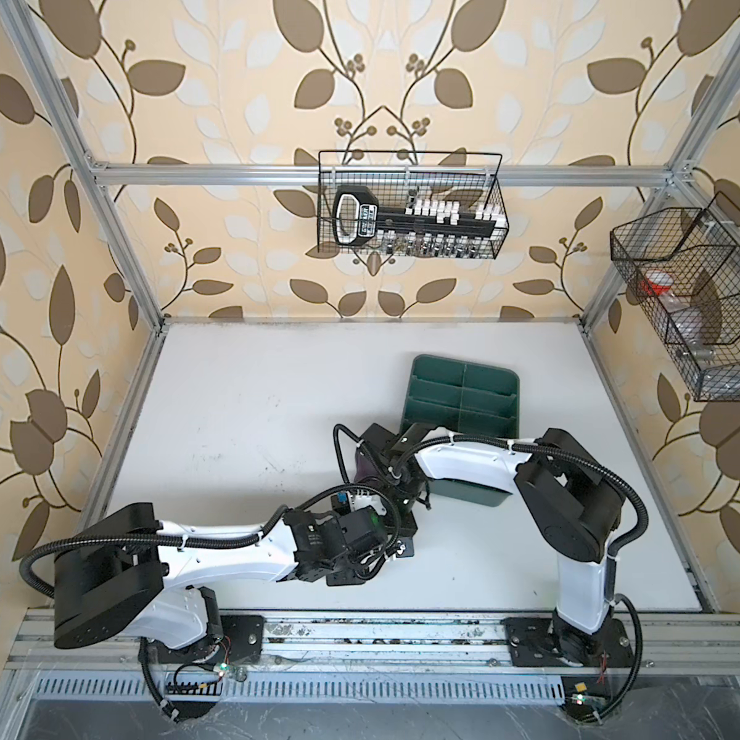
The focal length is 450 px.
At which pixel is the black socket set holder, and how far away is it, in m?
(426, 227), 0.846 m
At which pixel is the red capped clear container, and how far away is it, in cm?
(655, 282), 82.1 cm
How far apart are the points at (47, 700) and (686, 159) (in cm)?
147.3
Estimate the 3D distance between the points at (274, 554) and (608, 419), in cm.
85.8
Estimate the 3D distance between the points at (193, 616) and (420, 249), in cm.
73.1
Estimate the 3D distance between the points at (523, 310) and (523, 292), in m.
0.06
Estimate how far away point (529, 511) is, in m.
0.52
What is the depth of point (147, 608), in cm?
43.7
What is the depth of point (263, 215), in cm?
101.9
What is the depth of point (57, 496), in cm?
86.5
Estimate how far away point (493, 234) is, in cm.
85.9
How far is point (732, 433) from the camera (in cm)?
81.0
